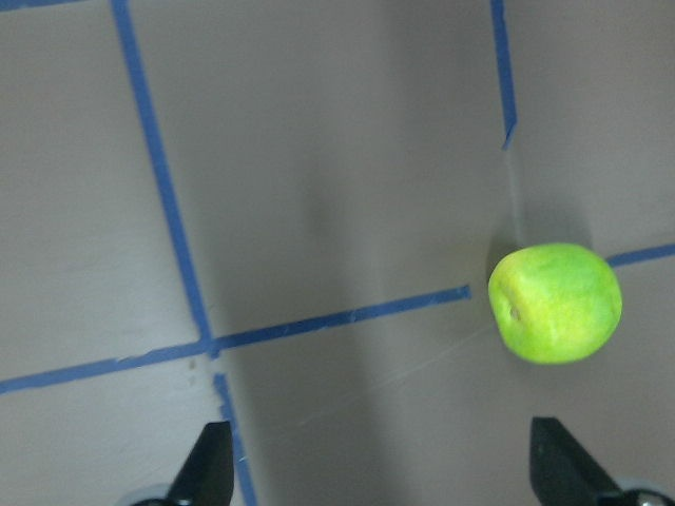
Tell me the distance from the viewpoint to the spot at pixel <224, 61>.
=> 320 mm.
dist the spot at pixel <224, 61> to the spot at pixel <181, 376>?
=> 223 mm.
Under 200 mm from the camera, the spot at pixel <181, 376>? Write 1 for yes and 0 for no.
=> 0
